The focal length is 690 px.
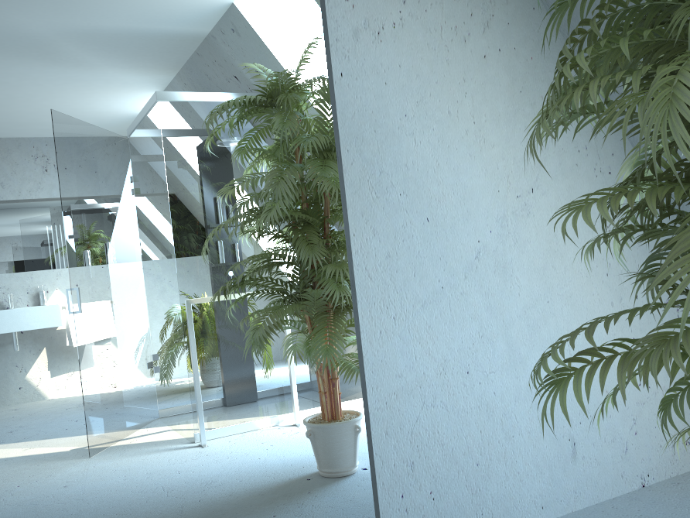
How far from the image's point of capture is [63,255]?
1731 millimetres

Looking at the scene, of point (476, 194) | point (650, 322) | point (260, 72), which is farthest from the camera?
point (650, 322)

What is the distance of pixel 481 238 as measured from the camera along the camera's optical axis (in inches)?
91.1

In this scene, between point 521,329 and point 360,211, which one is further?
point 521,329

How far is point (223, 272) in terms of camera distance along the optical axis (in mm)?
1918

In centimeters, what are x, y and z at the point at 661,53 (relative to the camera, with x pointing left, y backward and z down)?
(-60, -132, -39)

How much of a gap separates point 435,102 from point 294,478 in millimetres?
1263

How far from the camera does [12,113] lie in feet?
5.57

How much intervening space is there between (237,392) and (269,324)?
0.21 meters

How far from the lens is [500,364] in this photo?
232 cm

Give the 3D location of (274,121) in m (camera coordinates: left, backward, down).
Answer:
(0.21, -2.01, -0.40)

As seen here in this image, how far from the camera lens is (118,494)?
176 cm

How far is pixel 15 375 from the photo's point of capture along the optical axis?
1.66 meters

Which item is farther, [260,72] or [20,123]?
[260,72]

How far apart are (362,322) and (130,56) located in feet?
3.27

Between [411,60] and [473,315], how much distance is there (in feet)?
2.81

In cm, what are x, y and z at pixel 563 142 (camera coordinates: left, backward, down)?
(-80, -251, -42)

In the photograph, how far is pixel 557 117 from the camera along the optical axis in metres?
1.38

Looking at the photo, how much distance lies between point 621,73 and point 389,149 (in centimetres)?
104

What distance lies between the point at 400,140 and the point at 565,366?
1103mm

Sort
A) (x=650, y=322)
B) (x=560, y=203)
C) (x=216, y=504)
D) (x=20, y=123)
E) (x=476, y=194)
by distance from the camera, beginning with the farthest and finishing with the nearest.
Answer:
(x=650, y=322), (x=560, y=203), (x=476, y=194), (x=216, y=504), (x=20, y=123)

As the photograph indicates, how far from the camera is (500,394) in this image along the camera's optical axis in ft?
7.59

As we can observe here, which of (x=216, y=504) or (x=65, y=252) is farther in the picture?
(x=216, y=504)
